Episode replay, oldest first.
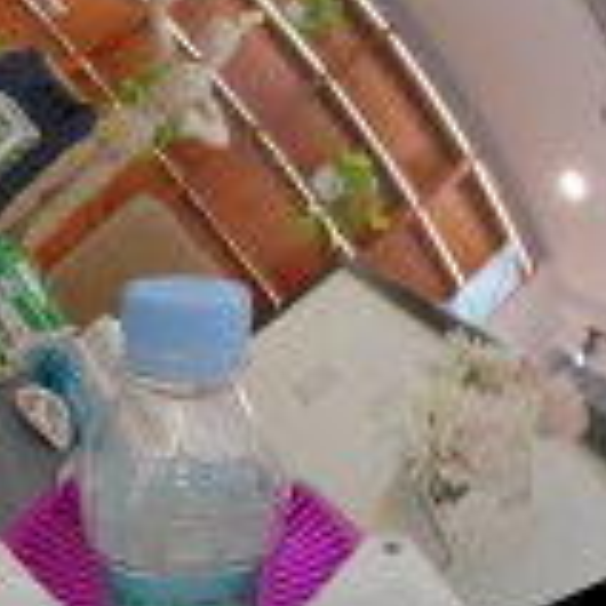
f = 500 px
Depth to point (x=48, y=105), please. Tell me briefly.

Looks like 2.9 feet.

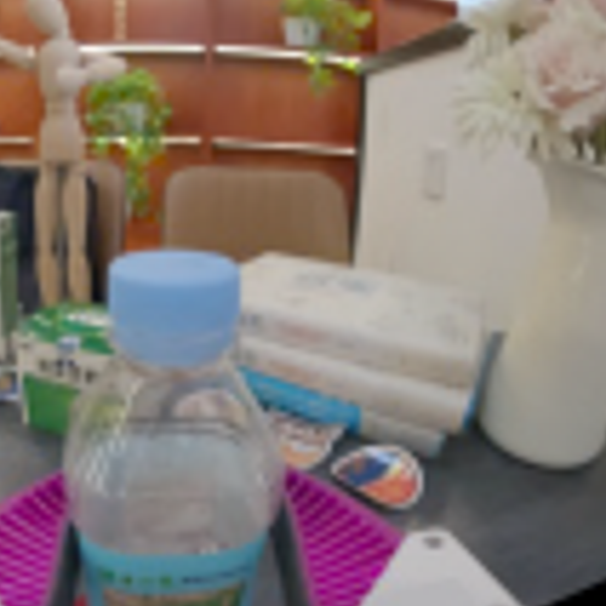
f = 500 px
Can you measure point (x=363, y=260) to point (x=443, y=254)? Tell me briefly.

Straight line: 1.6 feet.

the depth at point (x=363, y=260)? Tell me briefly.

About 4.3 feet from the camera.

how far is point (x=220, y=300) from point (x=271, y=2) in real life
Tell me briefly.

Approximately 7.9 feet.

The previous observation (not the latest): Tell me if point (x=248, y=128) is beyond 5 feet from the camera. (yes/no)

Yes.

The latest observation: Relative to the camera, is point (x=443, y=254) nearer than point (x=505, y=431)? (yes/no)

No.

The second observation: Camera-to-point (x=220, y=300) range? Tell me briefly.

0.3 feet from the camera.

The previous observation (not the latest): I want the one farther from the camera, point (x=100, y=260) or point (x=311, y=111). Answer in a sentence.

Point (x=311, y=111), it's more distant.

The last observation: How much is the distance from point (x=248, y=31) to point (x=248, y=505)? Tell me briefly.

Just about 7.8 feet.

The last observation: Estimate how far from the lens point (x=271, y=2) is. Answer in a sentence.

The camera is 6.7 feet from point (x=271, y=2).

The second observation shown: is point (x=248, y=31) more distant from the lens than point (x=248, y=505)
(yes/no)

Yes.

